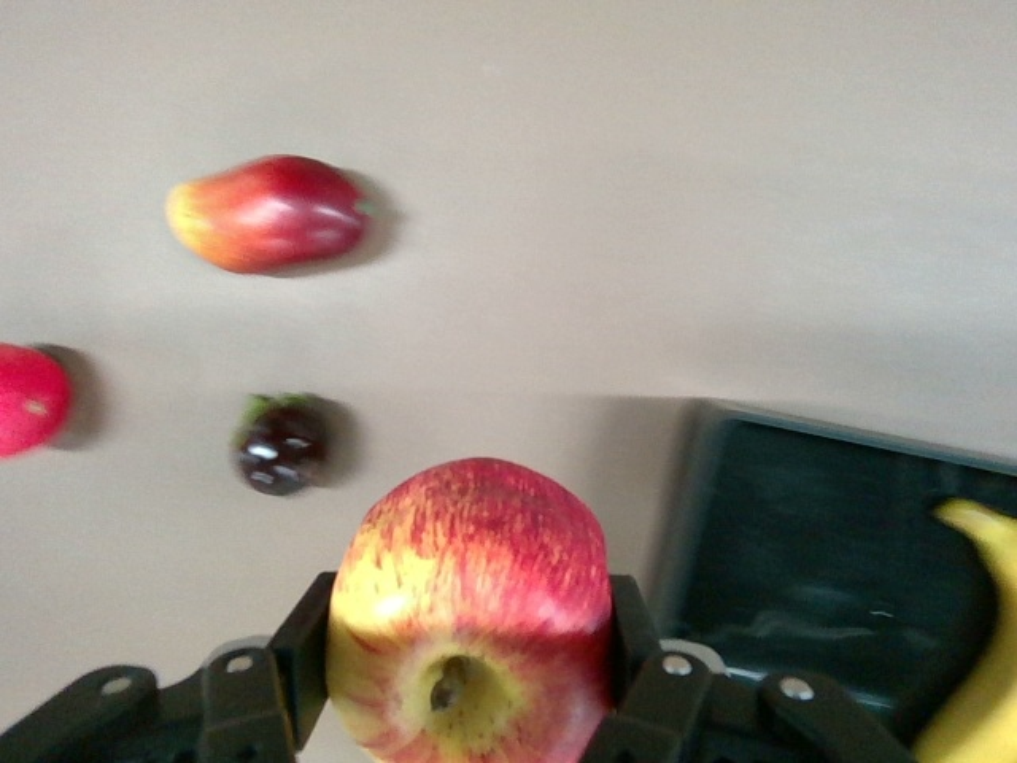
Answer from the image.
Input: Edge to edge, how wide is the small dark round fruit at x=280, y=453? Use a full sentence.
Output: A grasp on the small dark round fruit at x=280, y=453 requires a jaw opening of about 0.053 m.
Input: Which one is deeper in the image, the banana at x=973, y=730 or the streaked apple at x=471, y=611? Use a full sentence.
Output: From the camera's viewpoint, the farther of the streaked apple at x=471, y=611 and the banana at x=973, y=730 is the banana.
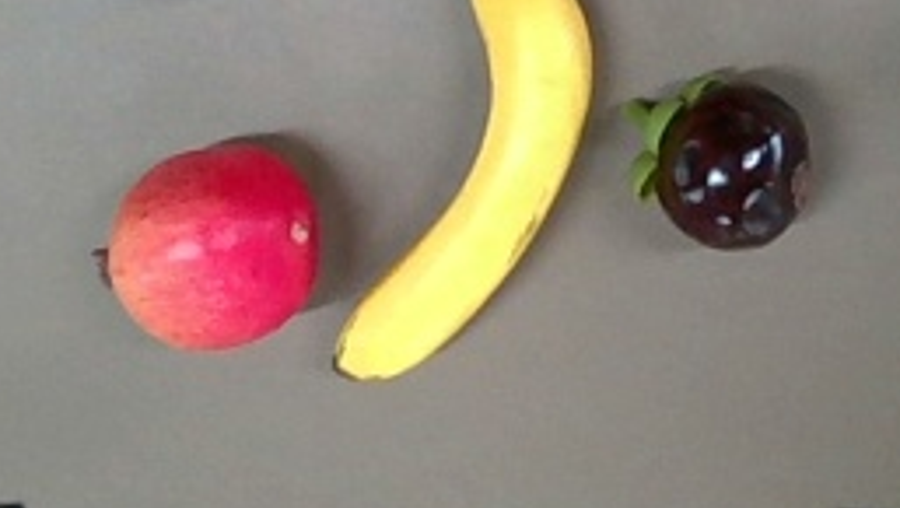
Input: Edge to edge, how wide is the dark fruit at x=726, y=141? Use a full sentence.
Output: A grasp on the dark fruit at x=726, y=141 requires a jaw opening of about 0.062 m.
